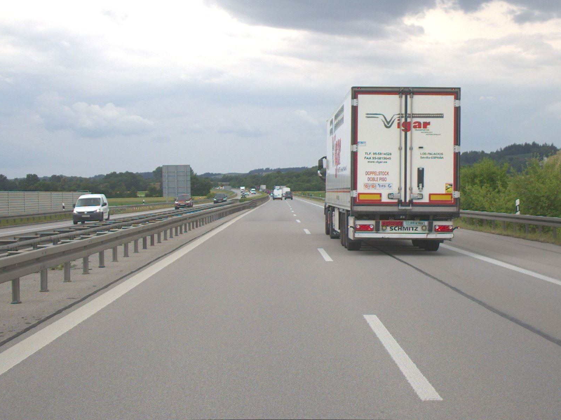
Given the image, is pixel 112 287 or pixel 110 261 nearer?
pixel 112 287

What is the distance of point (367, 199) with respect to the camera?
2712cm

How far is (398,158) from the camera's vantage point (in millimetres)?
27430

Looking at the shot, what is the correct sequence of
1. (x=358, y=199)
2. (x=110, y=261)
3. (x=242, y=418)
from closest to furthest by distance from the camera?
1. (x=242, y=418)
2. (x=110, y=261)
3. (x=358, y=199)

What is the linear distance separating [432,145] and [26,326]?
51.3 ft

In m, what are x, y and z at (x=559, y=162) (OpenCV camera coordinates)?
(11.12, -1.89, 47.87)

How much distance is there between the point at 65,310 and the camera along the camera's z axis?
15014mm

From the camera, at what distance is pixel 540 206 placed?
4923 cm

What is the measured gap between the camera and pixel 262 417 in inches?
321

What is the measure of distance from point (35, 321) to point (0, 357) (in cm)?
314

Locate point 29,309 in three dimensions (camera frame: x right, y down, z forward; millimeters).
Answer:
(-3182, 1258, 15217)

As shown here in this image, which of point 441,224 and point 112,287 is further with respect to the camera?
point 441,224

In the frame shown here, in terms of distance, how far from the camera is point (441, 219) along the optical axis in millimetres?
27688

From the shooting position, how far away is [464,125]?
27.4 meters

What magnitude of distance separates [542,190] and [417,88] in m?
22.6

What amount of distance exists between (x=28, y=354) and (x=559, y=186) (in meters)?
38.6

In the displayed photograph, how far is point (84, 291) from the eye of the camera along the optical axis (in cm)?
1794

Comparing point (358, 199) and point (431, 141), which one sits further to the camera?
point (358, 199)

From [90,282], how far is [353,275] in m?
4.79

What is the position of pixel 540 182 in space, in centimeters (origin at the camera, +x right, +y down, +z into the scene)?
(1057, -112, 4892)

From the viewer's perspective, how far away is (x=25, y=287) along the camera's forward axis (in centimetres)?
1654

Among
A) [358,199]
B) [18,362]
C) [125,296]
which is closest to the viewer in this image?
[18,362]

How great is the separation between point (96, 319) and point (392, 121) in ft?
47.4
